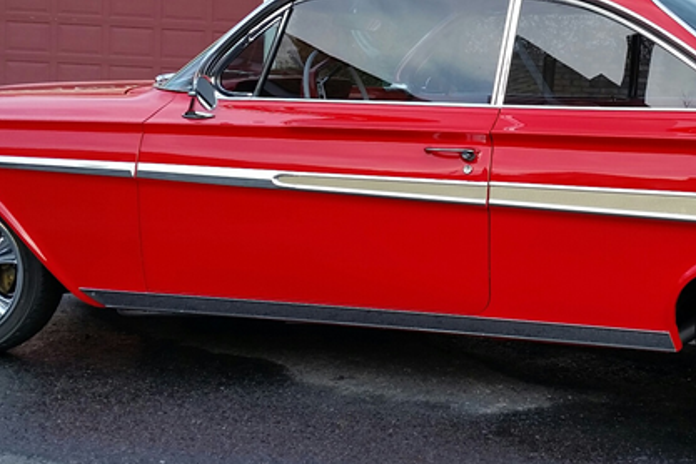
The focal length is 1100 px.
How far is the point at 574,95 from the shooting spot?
12.4 ft

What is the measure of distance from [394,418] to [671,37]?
5.44 feet

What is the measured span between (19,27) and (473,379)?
10.7 metres

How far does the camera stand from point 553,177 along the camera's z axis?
12.0 feet

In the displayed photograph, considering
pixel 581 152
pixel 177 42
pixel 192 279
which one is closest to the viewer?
pixel 581 152

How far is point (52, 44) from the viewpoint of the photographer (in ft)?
45.1

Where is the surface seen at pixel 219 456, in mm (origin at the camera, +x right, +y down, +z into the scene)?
(-395, 711, 3708)

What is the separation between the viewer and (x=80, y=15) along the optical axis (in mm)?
13677

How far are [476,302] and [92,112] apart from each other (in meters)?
1.71

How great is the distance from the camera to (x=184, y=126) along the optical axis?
4300 millimetres

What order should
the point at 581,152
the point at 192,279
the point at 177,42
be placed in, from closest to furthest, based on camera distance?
1. the point at 581,152
2. the point at 192,279
3. the point at 177,42

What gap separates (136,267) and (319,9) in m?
1.21

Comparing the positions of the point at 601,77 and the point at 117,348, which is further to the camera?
the point at 117,348

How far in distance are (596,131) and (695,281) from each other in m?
0.60

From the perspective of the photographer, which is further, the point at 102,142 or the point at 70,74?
the point at 70,74

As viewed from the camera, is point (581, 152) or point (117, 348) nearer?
point (581, 152)

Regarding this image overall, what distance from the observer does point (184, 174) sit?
4.25 meters

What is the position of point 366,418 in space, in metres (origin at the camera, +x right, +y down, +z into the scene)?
(0.07, 0.66, 4.01)

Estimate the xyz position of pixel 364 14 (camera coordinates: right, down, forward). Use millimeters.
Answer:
(64, -831, 4207)

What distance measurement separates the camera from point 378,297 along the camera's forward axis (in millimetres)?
4024

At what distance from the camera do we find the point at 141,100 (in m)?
4.46

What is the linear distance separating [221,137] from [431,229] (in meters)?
0.90

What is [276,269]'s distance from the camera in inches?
164
